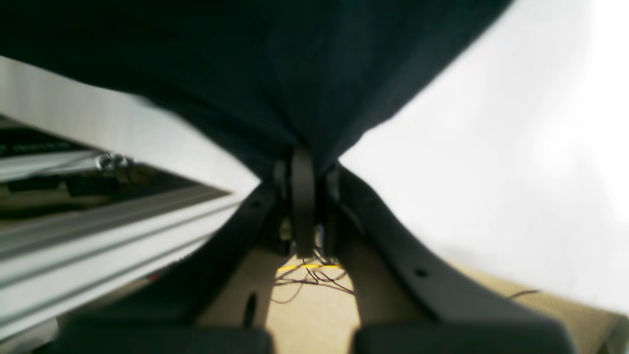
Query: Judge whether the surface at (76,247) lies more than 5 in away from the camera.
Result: yes
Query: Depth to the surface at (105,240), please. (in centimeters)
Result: 29.8 cm
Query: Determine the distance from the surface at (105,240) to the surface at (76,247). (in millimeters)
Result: 27 mm
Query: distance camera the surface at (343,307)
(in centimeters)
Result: 112.8 cm
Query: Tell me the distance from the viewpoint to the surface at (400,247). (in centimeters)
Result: 6.5 cm
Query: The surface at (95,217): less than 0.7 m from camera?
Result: yes
